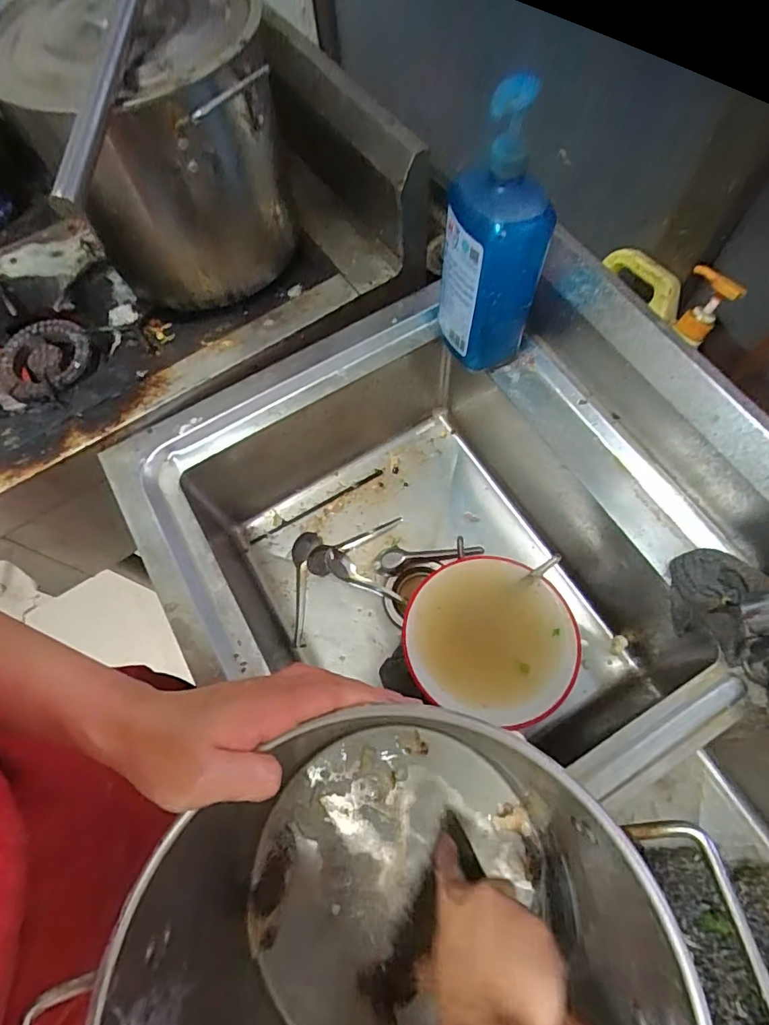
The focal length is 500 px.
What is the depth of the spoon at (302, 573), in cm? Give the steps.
Edge pixels: (317, 533), (294, 647)
Real size parallel to the image plane ≈ 17.7 cm
Size in the image = √((317 − 294)² + (647 − 533)²) = 116 px
Distance from the camera = focal length × real size ÷ size in the image = 500 × 17.7 ÷ 116 = 76.3 cm
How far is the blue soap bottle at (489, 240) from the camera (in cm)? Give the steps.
Edge pixels: (517, 72), (487, 370)
Real size parallel to the image plane ≈ 31.8 cm
Size in the image = √((517 − 487)² + (370 − 72)²) = 300 px
Distance from the camera = focal length × real size ÷ size in the image = 500 × 31.8 ÷ 300 = 53.0 cm
